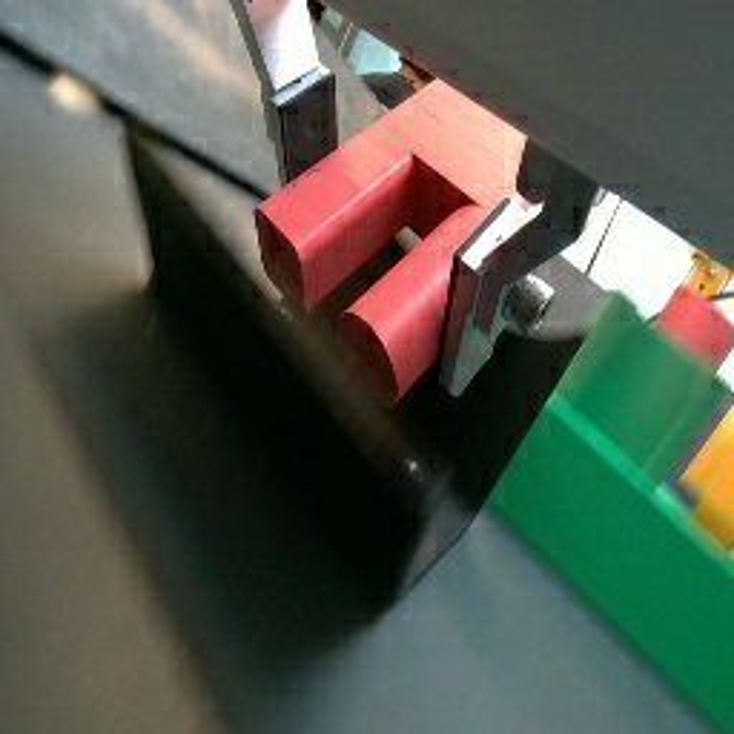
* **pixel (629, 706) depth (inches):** 6.4
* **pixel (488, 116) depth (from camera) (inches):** 6.3
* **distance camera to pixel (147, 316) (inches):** 5.6
